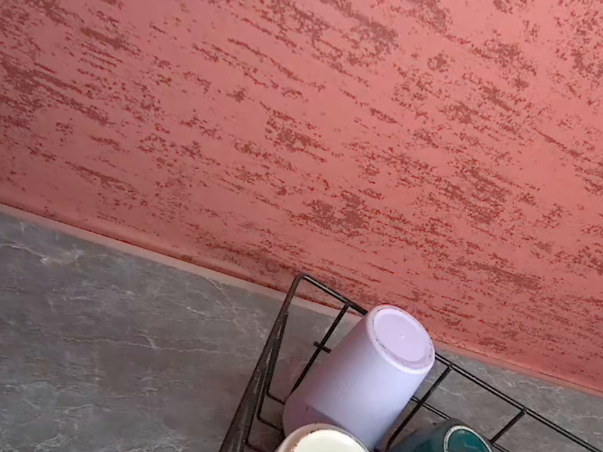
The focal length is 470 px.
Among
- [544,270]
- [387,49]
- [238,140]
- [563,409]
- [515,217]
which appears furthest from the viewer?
[563,409]

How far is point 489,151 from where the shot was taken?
44.4 cm

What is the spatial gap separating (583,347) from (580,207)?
0.266 meters

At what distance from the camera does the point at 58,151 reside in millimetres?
461

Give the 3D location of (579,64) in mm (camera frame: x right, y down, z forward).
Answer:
(236, -127, 389)

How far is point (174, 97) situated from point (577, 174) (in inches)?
15.32

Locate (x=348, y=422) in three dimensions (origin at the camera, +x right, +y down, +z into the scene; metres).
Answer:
(0.036, 0.139, 0.340)

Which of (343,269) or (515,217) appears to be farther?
(343,269)

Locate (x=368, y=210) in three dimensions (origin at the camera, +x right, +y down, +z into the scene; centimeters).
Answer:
(7.2, -1.4, 49.0)

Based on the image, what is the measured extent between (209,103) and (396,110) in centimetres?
16.2

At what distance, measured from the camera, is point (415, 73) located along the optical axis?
1.317ft

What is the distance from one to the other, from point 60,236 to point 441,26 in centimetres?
38.3

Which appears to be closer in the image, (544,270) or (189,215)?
(189,215)

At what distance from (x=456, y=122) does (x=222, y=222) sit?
253 millimetres

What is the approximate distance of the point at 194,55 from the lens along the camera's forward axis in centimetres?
40.3

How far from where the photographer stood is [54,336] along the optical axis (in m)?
0.400

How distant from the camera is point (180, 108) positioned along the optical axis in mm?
430

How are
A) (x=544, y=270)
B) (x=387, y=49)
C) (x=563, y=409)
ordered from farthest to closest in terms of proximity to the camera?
(x=563, y=409)
(x=544, y=270)
(x=387, y=49)

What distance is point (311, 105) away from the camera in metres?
0.423

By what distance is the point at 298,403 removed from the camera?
382 mm

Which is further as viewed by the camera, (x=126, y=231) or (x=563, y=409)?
(x=563, y=409)

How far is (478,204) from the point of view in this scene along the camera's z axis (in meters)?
0.481

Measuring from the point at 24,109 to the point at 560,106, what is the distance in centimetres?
46.5
